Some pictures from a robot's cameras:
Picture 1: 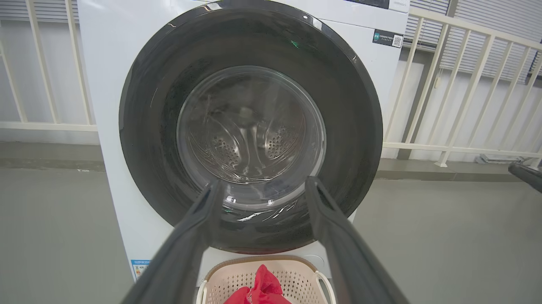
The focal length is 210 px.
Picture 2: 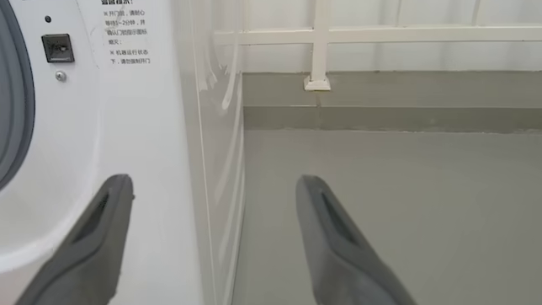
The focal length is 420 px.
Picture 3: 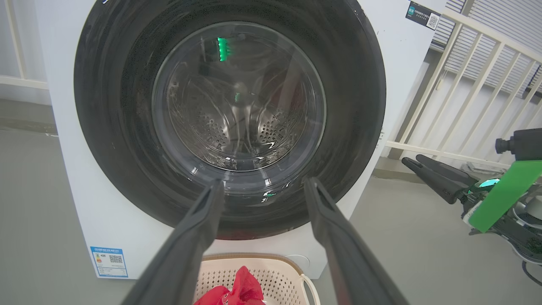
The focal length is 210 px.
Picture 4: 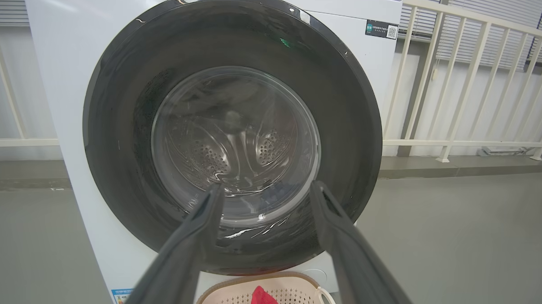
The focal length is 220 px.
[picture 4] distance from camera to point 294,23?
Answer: Looking through the camera, point 294,23 is about 31.9 centimeters away.
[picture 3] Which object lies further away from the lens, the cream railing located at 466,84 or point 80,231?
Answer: Between the cream railing located at 466,84 and point 80,231, the object deeper in the scene is the cream railing located at 466,84.
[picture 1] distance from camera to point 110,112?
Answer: The depth at point 110,112 is 38.7 centimeters.
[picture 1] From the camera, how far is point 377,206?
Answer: Looking through the camera, point 377,206 is about 121.2 centimeters away.
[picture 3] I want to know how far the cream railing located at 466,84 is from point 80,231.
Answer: The Euclidean distance from the cream railing located at 466,84 to point 80,231 measures 236.2 centimeters.
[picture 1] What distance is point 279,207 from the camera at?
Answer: The estimated depth of point 279,207 from the camera is 49.7 centimeters.
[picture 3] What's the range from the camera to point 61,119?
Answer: From the lens, point 61,119 is about 32.7 centimeters away.
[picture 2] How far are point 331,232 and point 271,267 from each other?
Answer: The vector from point 331,232 to point 271,267 has a length of 63.3 centimeters.
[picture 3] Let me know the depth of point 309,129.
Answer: The estimated depth of point 309,129 from the camera is 39.6 centimeters.
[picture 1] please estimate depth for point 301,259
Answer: The distance from the camera to point 301,259 comes out to 54.5 centimeters.
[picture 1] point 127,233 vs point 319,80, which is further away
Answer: Between point 127,233 and point 319,80, the one lying at greater depth is point 127,233.
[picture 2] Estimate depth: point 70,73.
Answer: The depth at point 70,73 is 29.0 centimeters.
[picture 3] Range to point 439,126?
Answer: The distance from the camera to point 439,126 comes out to 163.6 centimeters.
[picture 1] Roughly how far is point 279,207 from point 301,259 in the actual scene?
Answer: Measured point to point, point 279,207 and point 301,259 are 16.9 centimeters apart.
